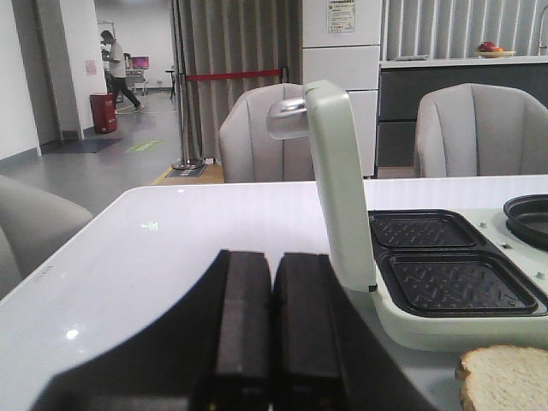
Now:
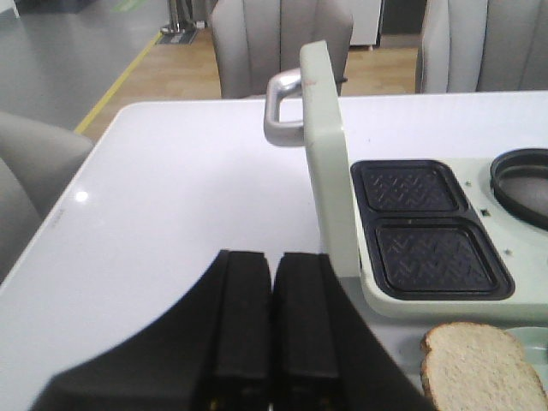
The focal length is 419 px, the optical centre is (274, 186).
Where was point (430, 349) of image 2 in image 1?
[468, 373]
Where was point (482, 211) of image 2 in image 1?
[503, 246]
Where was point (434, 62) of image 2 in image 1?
[431, 163]
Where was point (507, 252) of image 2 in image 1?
[539, 275]
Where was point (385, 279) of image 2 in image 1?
[405, 301]
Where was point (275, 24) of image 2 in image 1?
[278, 139]
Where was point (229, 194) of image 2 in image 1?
hidden
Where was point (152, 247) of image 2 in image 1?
[143, 296]
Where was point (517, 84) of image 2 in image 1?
hidden
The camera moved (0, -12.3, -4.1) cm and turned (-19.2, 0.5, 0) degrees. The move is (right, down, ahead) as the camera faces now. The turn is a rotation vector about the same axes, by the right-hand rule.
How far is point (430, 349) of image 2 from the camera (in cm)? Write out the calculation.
In image 1: (468, 373)
Lens distortion: small
Corrected for the turn = (468, 373) rotated by (19.2, -0.5, 0) degrees = (448, 221)
Disparity in y = 221 - 349 = -128 px
Pixels from centre = 221 - 186 = 35 px
Depth = (focal length * move down - pixels from centre * move ahead) / disparity = (419 * (-12.3) - 35 * (-4.1)) / (-128) = (-5153.7 - (-143.5)) / (-128) = -5010.2 / (-128) = 39.1 cm
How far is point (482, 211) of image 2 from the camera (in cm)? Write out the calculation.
In image 1: (503, 246)
Lens distortion: small
Corrected for the turn = (503, 246) rotated by (19.2, -0.5, 0) degrees = (500, 104)
Disparity in y = 104 - 211 = -107 px
Pixels from centre = 104 - 186 = -82 px
Depth = (focal length * move down - pixels from centre * move ahead) / disparity = (419 * (-12.3) - (-82) * (-4.1)) / (-107) = (-5153.7 - 336.2) / (-107) = -5489.9 / (-107) = 51.3 cm
